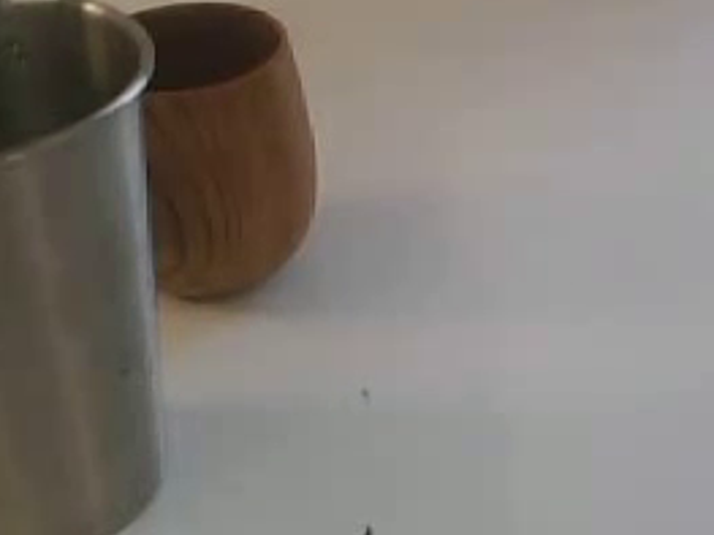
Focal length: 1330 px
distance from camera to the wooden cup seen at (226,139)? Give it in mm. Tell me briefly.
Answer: That's 394 mm.
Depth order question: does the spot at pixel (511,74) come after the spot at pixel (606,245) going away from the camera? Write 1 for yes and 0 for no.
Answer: 1
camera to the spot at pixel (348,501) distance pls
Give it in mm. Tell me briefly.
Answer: I'd estimate 351 mm.
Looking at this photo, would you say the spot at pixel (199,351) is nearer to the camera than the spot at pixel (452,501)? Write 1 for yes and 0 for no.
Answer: 0
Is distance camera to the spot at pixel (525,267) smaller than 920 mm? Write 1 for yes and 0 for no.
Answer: 1
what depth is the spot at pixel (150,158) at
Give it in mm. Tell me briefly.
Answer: Maybe 391 mm.
